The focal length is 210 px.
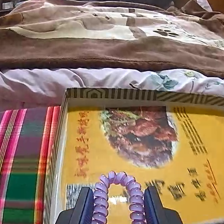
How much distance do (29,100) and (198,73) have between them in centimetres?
51.1

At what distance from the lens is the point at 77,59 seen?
1.916 ft

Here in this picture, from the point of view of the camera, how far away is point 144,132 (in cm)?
30.0

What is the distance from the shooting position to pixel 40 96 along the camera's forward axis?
0.515 metres

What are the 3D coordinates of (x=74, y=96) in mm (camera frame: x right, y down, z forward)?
(-60, -27, 333)

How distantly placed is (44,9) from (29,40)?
357mm

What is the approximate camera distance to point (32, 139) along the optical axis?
0.913 ft

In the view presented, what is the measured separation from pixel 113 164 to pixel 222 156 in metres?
0.165

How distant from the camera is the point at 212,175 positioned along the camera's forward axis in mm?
243

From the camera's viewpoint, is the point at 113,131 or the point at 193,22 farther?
the point at 193,22

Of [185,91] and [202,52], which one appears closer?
[185,91]

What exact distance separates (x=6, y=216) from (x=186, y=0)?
8.301ft

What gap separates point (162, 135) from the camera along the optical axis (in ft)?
0.978

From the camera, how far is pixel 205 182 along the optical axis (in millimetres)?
233

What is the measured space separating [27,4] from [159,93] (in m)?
1.487

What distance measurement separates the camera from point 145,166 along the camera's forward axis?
0.817 ft

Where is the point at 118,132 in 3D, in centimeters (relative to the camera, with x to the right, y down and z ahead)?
(0.9, 2.9, 29.7)

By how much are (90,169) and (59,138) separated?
5.6 centimetres

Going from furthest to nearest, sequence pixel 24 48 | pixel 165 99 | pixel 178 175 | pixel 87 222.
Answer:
pixel 24 48
pixel 165 99
pixel 178 175
pixel 87 222

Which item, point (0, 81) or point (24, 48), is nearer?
point (0, 81)

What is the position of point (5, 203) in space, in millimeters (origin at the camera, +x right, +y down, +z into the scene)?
(-122, 98, 194)

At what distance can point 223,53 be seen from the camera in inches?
35.60

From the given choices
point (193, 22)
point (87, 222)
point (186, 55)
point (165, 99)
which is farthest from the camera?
point (193, 22)
